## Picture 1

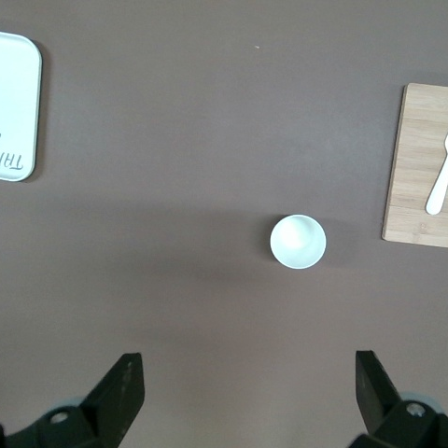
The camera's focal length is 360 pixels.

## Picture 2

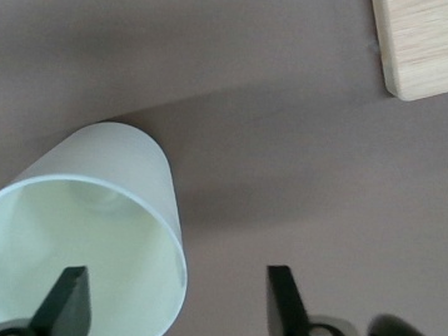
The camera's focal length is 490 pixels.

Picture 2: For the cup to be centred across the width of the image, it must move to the right.
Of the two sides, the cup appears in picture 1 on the right.
